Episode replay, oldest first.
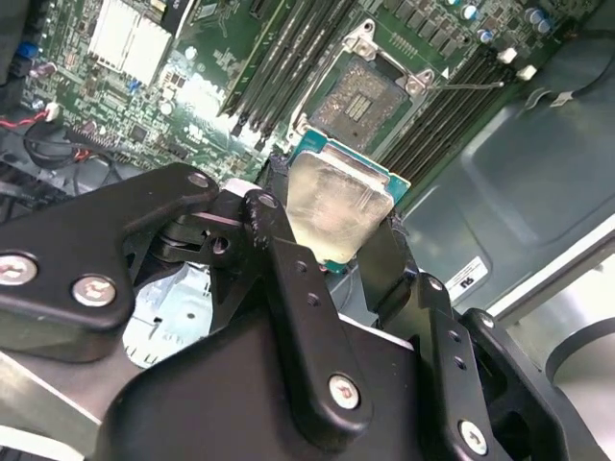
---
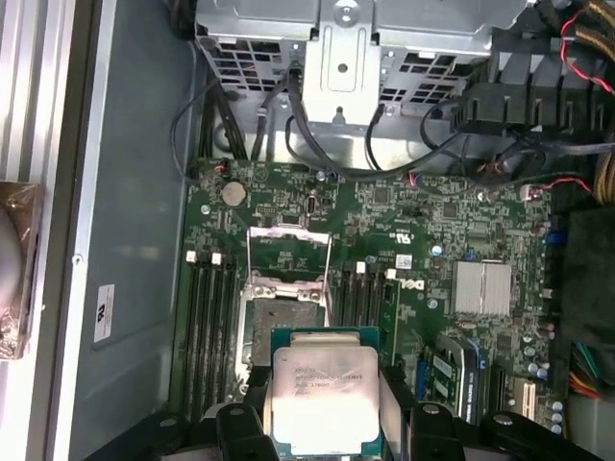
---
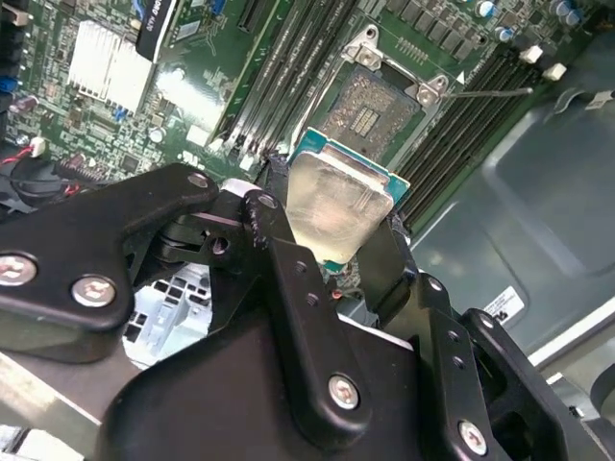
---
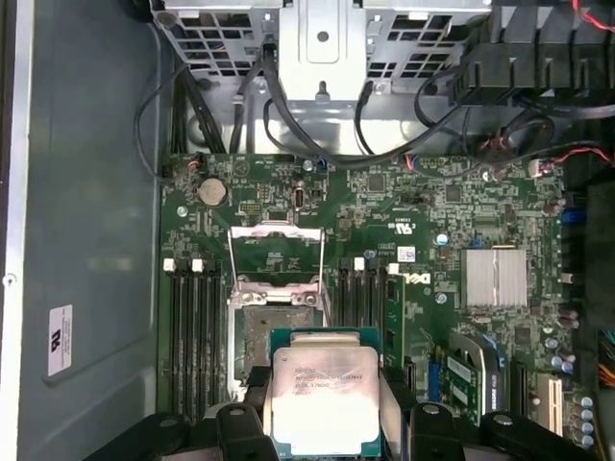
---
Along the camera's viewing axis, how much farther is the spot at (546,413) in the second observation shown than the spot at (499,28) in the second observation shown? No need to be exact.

Around 74 millimetres deeper.

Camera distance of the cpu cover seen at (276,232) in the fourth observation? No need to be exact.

Maybe 286 millimetres.

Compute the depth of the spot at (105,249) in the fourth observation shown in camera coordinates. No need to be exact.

I'd say 213 millimetres.

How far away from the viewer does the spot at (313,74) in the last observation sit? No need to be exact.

208 millimetres or so.

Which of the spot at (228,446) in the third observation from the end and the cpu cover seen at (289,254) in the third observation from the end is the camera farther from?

The cpu cover seen at (289,254) in the third observation from the end is further away.

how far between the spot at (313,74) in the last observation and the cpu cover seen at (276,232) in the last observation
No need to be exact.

Around 119 millimetres, point to point.

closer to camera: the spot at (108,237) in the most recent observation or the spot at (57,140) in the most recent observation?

Closer: the spot at (57,140) in the most recent observation

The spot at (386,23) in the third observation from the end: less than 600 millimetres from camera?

yes

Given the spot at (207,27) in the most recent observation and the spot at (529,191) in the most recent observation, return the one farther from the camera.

The more distant is the spot at (529,191) in the most recent observation.

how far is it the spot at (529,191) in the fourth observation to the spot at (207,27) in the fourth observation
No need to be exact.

approx 254 millimetres

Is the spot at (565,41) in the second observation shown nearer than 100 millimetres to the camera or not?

no

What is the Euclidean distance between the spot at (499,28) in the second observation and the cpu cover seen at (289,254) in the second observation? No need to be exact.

Around 214 millimetres, point to point.

